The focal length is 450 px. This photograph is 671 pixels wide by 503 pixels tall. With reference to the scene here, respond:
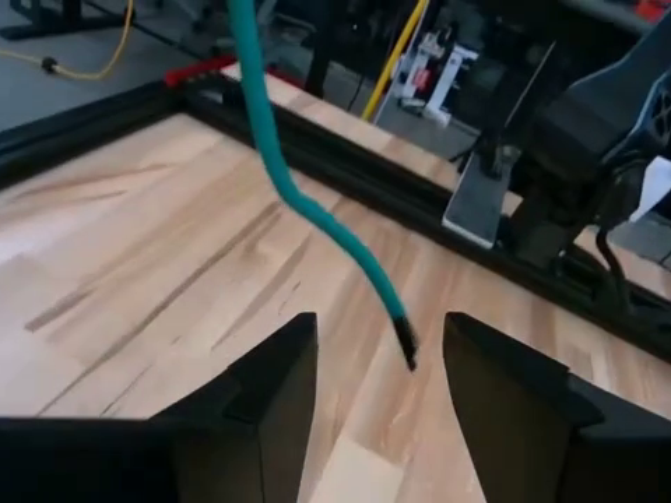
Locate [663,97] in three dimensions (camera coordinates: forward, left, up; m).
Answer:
(0.318, -0.229, 0.108)

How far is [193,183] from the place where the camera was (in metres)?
0.373

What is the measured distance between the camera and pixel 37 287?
0.835ft

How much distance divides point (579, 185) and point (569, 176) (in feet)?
0.037

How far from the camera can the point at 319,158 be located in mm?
437

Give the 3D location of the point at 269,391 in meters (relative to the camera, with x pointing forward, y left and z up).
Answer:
(0.066, 0.010, -0.021)

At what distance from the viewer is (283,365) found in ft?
0.245

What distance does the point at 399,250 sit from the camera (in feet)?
1.298

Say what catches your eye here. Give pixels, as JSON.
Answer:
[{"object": "teal cord", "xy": [326, 225]}]

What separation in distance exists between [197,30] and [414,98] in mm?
1457

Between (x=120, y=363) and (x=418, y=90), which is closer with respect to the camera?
(x=120, y=363)

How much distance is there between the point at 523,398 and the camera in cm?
6.7

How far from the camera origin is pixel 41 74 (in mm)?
1945

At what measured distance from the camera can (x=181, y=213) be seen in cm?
34.1

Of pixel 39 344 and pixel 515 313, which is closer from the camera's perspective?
pixel 39 344

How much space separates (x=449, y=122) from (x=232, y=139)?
2802 millimetres

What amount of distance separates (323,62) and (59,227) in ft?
6.317
